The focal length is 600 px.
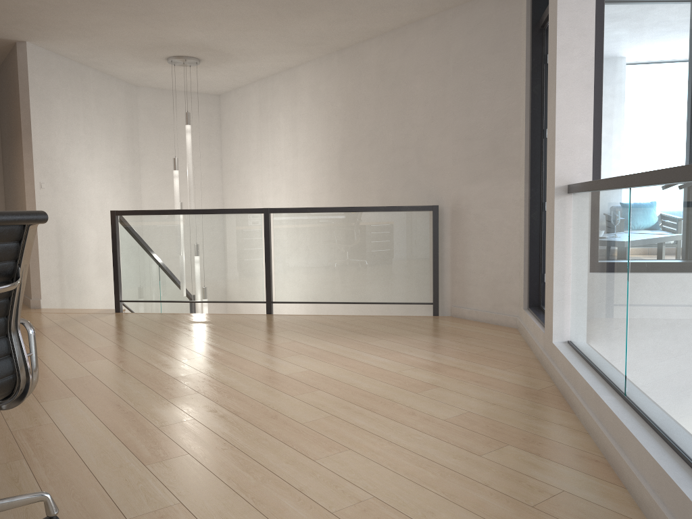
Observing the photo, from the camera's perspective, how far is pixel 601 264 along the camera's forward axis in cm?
277

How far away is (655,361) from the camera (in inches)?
82.4

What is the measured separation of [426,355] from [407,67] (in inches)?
117

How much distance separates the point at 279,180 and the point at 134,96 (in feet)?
7.85

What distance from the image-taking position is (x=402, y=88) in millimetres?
5751

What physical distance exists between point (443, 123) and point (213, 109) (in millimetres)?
4659

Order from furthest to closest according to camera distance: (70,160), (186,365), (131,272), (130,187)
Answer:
(130,187)
(70,160)
(131,272)
(186,365)

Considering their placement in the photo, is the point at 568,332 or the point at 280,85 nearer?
the point at 568,332

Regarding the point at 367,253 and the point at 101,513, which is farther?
the point at 367,253

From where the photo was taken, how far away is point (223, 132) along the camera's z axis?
29.3 feet

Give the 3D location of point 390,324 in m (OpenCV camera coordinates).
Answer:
(0.38, 0.55, 5.10)

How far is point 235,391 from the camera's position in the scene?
3.27 m

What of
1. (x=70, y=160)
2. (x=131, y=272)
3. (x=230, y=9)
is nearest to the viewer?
(x=230, y=9)

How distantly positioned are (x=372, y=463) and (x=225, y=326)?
300 cm

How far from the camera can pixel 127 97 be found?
26.1 feet

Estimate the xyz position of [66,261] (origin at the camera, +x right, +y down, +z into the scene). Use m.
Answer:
(-3.09, 0.03, 6.63)

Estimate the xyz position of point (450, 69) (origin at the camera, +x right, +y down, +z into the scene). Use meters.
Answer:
(0.91, -1.66, 5.25)

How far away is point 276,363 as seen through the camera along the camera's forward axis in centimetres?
386

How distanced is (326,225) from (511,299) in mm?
1777

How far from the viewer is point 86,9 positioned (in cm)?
509

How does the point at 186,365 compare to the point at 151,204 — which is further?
the point at 151,204

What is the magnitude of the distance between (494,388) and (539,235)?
5.32 ft

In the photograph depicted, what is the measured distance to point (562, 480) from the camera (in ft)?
7.07
